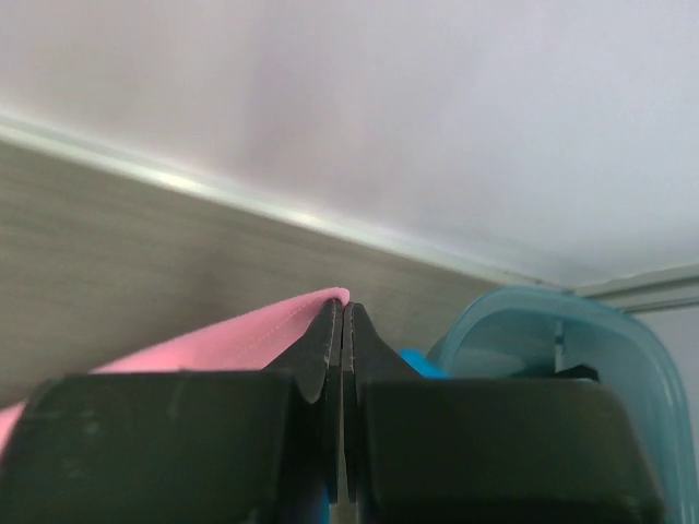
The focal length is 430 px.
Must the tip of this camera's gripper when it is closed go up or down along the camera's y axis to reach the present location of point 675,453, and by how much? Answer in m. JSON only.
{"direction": "down", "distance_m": 0.141}

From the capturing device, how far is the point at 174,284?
293 mm

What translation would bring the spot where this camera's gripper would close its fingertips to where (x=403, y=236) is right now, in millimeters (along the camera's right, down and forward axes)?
(48, -40, 224)

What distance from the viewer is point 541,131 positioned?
22.2cm

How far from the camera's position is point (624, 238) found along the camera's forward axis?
33.2 cm

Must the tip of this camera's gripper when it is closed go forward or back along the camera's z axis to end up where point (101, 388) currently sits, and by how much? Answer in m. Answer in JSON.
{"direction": "back", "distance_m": 0.115}

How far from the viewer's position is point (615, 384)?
39.7cm

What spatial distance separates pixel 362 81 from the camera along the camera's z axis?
20.6 cm

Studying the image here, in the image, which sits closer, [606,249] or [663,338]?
[606,249]

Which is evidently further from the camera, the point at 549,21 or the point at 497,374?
the point at 497,374

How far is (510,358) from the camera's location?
38.1cm

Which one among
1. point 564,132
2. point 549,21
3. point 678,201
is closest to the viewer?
point 549,21

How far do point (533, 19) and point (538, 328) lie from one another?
1.047 feet

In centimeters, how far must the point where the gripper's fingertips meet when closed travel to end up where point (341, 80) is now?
12.1

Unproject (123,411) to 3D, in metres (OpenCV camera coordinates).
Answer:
(-0.018, 0.012, 0.033)

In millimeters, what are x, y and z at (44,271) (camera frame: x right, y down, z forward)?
(-192, 6, 265)

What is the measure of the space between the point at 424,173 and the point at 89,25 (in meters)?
0.20

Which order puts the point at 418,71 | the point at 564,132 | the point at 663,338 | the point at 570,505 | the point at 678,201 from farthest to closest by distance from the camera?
1. the point at 663,338
2. the point at 678,201
3. the point at 564,132
4. the point at 418,71
5. the point at 570,505

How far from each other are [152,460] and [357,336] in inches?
3.06

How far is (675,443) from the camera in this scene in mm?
352

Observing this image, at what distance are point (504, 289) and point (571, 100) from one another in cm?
14.3

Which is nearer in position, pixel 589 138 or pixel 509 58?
pixel 509 58

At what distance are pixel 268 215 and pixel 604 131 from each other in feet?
0.75

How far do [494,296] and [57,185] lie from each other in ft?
1.00

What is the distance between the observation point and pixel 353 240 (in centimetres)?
35.6

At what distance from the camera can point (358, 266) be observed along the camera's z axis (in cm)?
35.2

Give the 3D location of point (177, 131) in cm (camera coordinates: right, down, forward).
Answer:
(-11.0, -8.2, 27.0)
